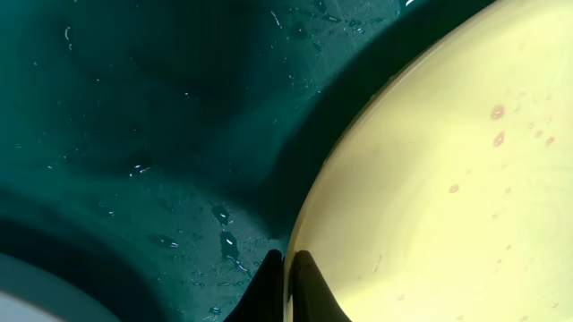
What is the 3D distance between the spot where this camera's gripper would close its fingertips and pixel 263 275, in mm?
23

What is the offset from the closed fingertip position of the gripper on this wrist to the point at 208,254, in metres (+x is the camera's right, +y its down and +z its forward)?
(-0.028, 0.000, 0.010)

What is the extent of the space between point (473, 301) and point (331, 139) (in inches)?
4.12

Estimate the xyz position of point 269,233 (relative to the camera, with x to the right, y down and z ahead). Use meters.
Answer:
(-0.007, 0.026, 0.104)

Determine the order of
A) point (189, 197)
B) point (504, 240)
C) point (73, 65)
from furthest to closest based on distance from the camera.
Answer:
point (504, 240) → point (189, 197) → point (73, 65)

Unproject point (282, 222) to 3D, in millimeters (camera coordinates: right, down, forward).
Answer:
(-2, 21, 102)

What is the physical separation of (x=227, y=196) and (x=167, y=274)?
4.1 cm

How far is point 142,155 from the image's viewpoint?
0.283 feet

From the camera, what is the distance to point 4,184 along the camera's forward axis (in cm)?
8.6

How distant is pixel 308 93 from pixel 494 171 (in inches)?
2.85

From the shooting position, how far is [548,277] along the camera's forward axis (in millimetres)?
129

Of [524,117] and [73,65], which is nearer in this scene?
[73,65]

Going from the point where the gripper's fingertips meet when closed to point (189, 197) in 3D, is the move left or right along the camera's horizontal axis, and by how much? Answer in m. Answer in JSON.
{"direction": "left", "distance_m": 0.031}

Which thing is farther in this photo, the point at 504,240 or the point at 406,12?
the point at 504,240

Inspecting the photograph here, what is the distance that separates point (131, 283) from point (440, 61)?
129mm

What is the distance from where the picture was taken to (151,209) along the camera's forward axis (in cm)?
9.5

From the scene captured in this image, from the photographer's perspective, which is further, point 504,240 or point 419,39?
point 504,240

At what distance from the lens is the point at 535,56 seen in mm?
87

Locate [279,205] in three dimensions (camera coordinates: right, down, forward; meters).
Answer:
(-0.003, 0.015, 0.099)

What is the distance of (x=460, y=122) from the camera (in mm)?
91

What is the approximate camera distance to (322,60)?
8.0 centimetres

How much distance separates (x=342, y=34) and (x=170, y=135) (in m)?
0.056

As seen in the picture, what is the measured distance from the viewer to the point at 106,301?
0.110 meters

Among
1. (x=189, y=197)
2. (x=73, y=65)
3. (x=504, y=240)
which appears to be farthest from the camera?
(x=504, y=240)

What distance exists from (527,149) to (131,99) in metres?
0.128

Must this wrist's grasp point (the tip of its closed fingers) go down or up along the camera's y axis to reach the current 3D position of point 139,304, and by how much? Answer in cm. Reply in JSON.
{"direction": "down", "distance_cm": 2.2}

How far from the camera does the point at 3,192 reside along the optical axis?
0.087 meters
